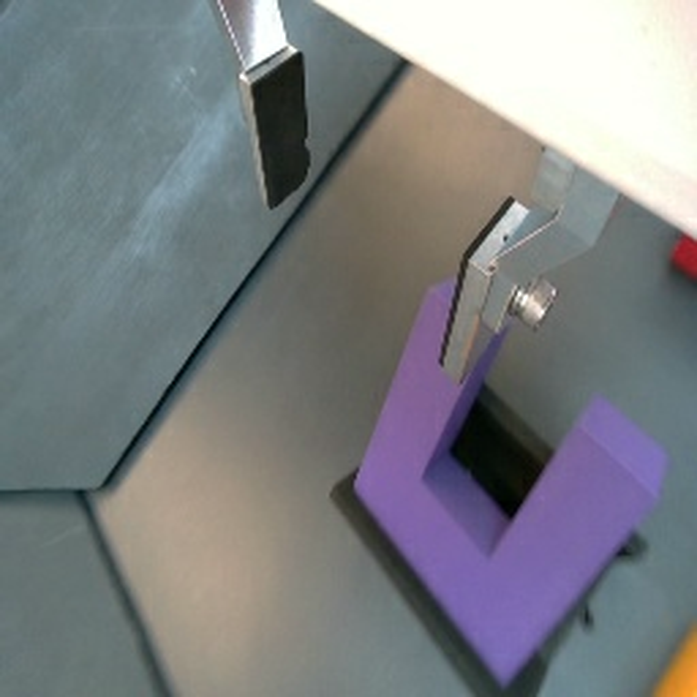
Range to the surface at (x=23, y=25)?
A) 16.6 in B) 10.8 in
B
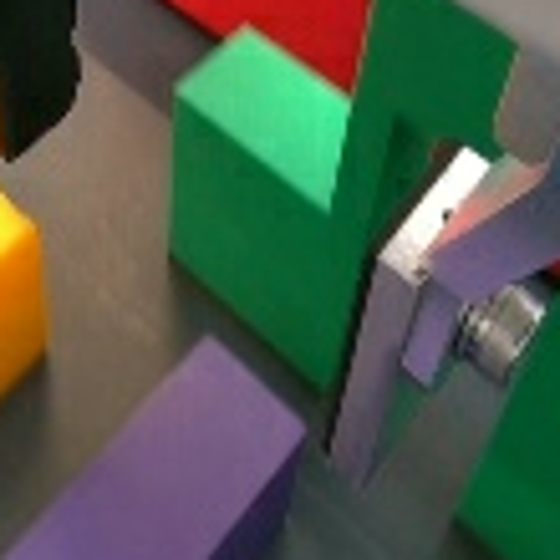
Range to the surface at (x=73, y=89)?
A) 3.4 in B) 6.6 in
B
